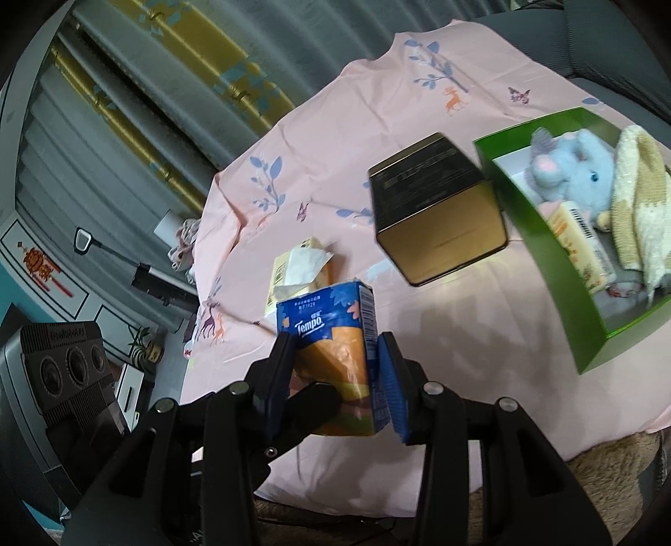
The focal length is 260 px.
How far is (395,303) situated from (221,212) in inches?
27.37

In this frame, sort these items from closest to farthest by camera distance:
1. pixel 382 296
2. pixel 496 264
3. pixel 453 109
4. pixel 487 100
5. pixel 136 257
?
pixel 496 264 < pixel 382 296 < pixel 487 100 < pixel 453 109 < pixel 136 257

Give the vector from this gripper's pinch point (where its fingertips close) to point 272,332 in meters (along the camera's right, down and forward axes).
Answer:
(-0.102, 0.052, 0.262)

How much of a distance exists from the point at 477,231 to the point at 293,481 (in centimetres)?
32.3

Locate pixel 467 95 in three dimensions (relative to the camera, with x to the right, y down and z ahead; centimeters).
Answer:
(28.6, -39.5, 40.9)

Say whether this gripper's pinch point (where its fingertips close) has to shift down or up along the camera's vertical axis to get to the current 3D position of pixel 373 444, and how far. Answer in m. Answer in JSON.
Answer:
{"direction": "down", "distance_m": 0.117}

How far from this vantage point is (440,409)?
0.07 m

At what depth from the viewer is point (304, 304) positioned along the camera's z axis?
12.8 centimetres

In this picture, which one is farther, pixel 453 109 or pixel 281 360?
pixel 453 109

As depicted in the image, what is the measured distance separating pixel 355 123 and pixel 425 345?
1.866 feet

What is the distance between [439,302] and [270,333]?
25.8cm

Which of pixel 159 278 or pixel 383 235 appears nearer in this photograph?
pixel 383 235

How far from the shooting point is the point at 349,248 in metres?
0.41

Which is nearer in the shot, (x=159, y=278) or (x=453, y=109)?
(x=453, y=109)

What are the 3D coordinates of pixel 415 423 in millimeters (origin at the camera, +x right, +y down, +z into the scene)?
(24, 46, 69)

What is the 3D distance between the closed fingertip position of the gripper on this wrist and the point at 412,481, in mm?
150

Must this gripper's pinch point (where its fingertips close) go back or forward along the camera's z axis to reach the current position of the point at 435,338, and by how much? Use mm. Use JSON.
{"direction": "forward", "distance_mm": 101}

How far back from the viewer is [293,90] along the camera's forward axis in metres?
0.88

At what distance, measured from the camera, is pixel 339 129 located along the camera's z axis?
0.59m

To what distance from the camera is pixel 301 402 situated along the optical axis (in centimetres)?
9.7

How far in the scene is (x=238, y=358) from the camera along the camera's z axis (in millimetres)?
411

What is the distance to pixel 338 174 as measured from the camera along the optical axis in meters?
0.61

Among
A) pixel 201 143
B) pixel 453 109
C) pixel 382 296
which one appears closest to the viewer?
pixel 382 296

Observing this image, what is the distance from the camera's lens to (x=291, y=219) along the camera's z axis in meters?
0.61

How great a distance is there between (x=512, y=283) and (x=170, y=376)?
7.064 ft

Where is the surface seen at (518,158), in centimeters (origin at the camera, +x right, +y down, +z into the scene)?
(23.7, -15.3, 25.2)

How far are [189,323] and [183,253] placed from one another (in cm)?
112.2
